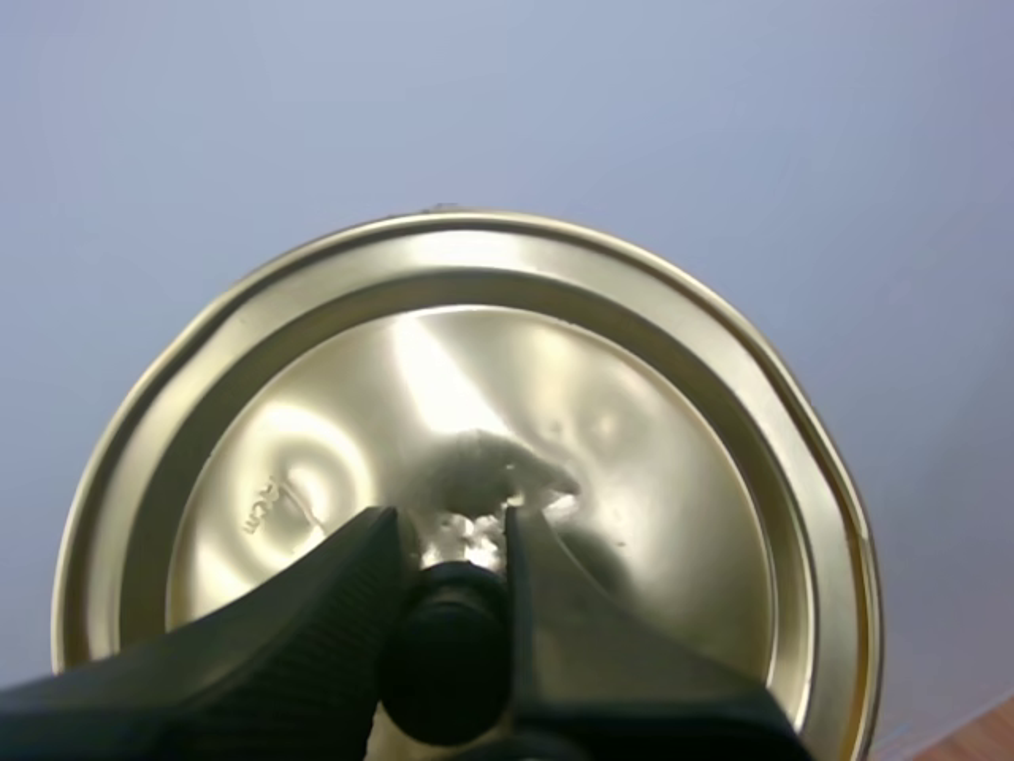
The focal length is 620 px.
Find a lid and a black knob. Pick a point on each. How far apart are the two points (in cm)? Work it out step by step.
Lid: at (449, 365), depth: about 14.0 cm
Black knob: at (446, 661), depth: about 11.1 cm
Offset across the image: about 5.4 cm
Depth offset = 14.0 - 11.1 = 2.9 cm
Distance = sqrt(offset across the image^2 + depth offset^2) = sqrt(5.4^2 + 2.9^2) = 6.1 cm
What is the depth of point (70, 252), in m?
0.362
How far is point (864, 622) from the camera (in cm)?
13.2
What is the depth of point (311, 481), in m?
0.141
